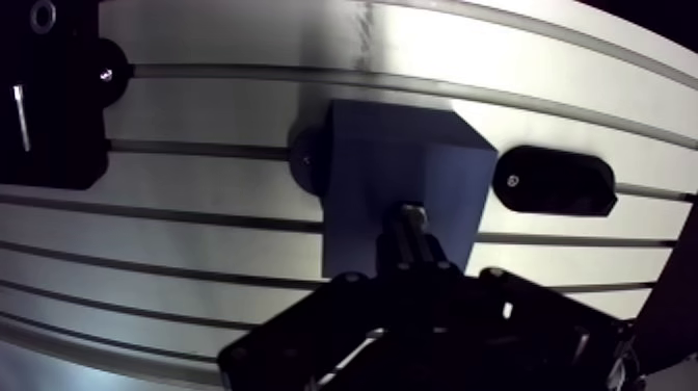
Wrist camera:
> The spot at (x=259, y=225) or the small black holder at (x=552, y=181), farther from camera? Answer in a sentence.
The more distant is the spot at (x=259, y=225).
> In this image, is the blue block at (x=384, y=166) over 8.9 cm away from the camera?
yes
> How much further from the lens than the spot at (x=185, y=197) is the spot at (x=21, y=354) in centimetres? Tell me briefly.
6.8 cm, approximately.
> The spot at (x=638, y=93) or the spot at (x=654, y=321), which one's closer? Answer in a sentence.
The spot at (x=638, y=93) is closest.
